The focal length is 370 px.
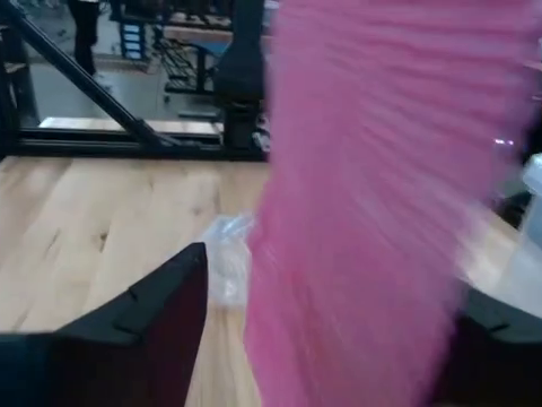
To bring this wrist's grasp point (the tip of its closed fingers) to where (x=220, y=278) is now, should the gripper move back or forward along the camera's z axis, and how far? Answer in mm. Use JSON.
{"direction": "forward", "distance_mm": 253}

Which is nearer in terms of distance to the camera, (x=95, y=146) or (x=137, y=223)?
(x=137, y=223)

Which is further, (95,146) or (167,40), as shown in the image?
(167,40)

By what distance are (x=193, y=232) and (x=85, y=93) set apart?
0.279m

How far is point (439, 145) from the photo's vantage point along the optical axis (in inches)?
2.46

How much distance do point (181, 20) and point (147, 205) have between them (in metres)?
1.886

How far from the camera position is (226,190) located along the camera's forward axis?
0.515 metres

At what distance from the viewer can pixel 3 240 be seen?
0.368m

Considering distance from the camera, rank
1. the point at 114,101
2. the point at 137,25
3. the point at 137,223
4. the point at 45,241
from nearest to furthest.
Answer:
the point at 45,241
the point at 137,223
the point at 114,101
the point at 137,25

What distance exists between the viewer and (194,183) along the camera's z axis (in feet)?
1.709

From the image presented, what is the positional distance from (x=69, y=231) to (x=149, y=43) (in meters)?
1.784

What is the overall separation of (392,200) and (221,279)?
1.010 ft

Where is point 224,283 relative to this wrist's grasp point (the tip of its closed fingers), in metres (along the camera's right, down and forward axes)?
(-0.051, 0.060, 0.247)

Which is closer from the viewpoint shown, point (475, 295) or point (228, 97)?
point (475, 295)

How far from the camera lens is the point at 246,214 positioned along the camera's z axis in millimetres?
469

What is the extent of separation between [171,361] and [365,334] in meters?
0.041

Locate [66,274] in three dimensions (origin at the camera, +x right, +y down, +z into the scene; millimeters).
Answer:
(-197, 68, 339)

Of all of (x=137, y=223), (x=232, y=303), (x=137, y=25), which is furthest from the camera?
(x=137, y=25)

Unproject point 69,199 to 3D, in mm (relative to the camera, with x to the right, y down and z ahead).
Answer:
(-255, -5, 448)

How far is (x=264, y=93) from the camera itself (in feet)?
1.772

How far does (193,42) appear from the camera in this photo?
6.217 ft

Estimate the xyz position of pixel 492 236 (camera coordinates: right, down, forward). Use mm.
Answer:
(290, 44, 492)

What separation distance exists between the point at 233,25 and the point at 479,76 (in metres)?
0.522

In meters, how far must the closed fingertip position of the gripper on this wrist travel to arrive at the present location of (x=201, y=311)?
0.029

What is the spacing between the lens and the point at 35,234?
1.252 feet

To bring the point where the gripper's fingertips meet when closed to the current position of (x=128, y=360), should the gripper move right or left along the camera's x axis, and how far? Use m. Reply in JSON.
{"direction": "left", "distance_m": 0.025}

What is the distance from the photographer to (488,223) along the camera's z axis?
0.522 meters
